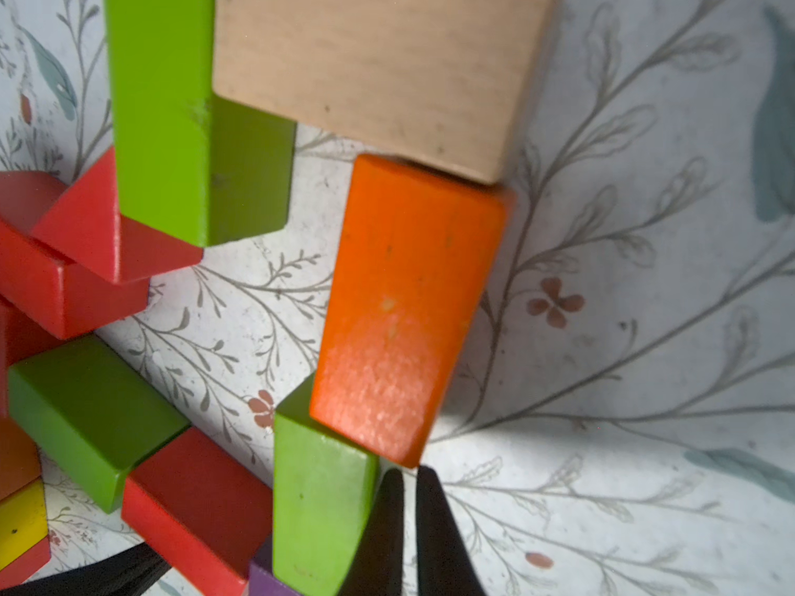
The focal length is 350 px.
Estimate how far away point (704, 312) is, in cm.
7.7
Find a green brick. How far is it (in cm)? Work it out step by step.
Pixel: (88, 409)
Edges: (30, 358), (141, 460)
Size in pixels = √((141 - 30)² + (460 - 358)²) = 151 px
Real size ≈ 6.0 cm
Distance = focal length · real size / size in pixels = 350 · 6.0 / 151 = 13.9 cm
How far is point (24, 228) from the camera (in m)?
0.111
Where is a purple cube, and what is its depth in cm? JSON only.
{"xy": [262, 586], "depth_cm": 11.6}
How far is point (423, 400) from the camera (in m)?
0.074
